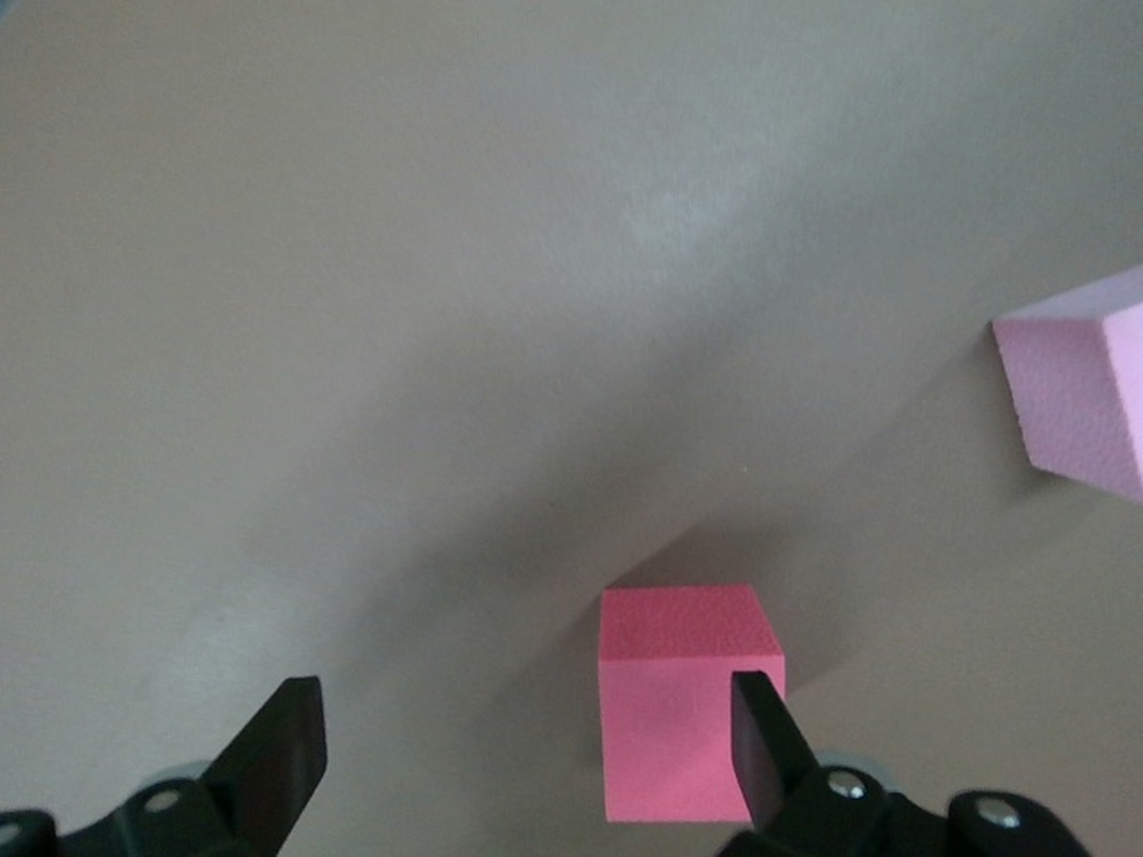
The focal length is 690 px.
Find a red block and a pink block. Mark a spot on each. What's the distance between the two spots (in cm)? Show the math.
Red block: at (688, 697), depth ≈ 21.3 cm
Pink block: at (1079, 397), depth ≈ 22.0 cm
Offset across the image ≈ 15.8 cm
Depth offset = 22.0 − 21.3 = 0.7 cm
Straight-line distance = √(offset across the image² + depth offset²) = √(15.8² + 0.7²) = 15.8 cm
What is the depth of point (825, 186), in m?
0.250
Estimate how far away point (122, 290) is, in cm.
27.1
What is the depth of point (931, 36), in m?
0.240
